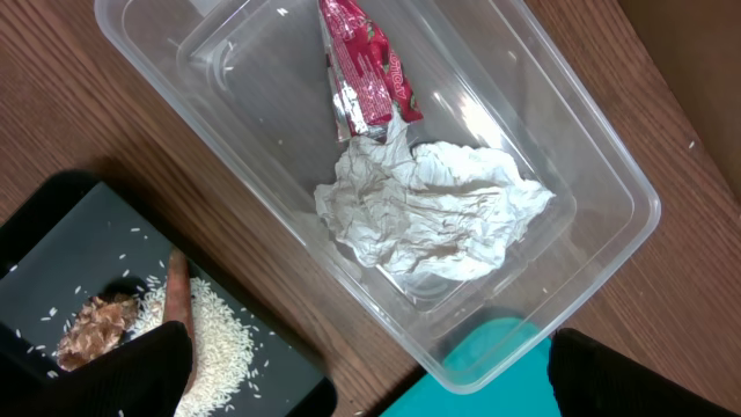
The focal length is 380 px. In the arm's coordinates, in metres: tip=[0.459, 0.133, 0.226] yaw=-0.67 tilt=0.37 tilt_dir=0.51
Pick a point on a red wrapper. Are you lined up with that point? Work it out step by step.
Red wrapper: at (372, 88)
Going straight down, the gripper lands at: (334, 226)
Offset right in the picture ~ 0.027 m
Offset up in the picture ~ 0.101 m
Picture right, in the arm's axes = (cos(yaw), sin(yaw)) = (cos(-0.67), sin(-0.67)) = (0.784, -0.621)
Picture up, in the arm's axes = (-sin(yaw), cos(yaw)) = (0.621, 0.784)
Move = offset right * picture right + offset up * picture up = 0.027 * (0.784, -0.621) + 0.101 * (0.621, 0.784) = (0.084, 0.062) m
New position = tip + move = (0.459, 0.133) + (0.084, 0.062) = (0.543, 0.195) m
Distance to move = sqrt(0.084**2 + 0.062**2) = 0.104 m
Lined up (within 0.02 m)? 0.104 >= 0.02, so no
